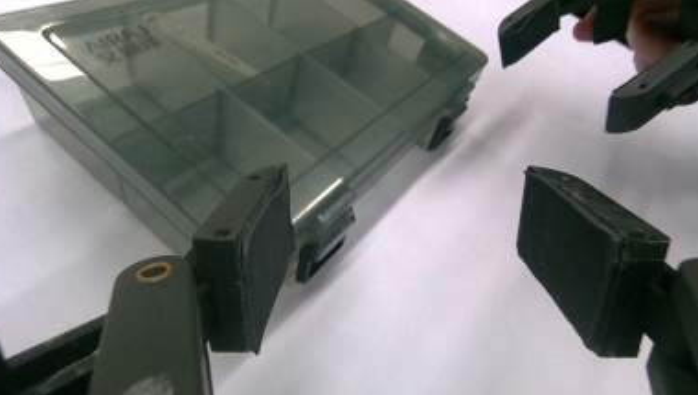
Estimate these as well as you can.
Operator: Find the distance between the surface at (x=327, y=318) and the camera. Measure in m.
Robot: roughly 0.163 meters
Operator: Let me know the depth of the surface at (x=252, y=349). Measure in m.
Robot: roughly 0.078 meters
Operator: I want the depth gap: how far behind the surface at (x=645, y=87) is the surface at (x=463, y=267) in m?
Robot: roughly 0.046 meters
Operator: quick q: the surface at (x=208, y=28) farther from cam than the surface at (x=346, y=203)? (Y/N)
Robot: Y
